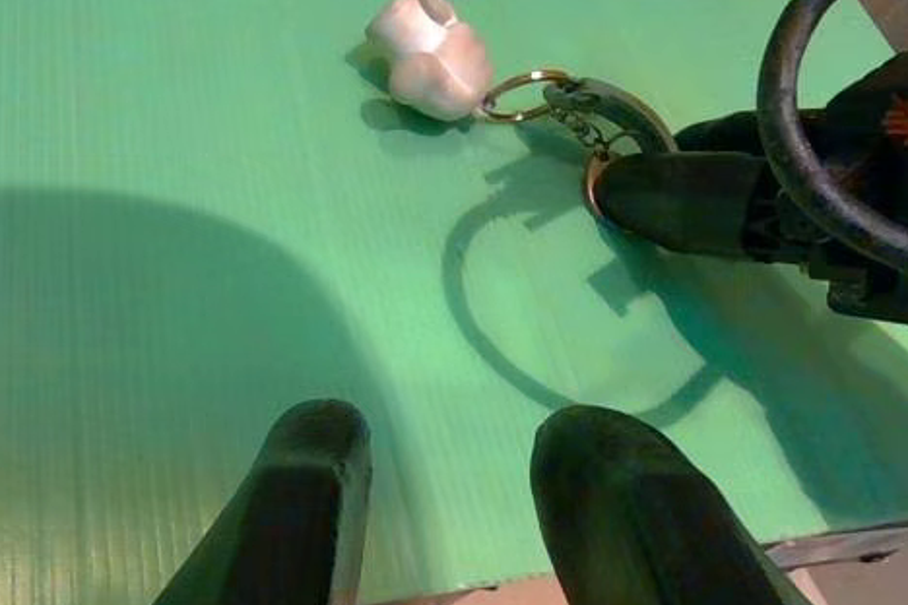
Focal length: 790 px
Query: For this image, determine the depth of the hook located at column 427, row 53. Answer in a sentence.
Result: The range from the camera to the hook located at column 427, row 53 is 202 millimetres.
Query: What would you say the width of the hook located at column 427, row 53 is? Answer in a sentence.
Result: Measured across, the hook located at column 427, row 53 comes to 36 millimetres.
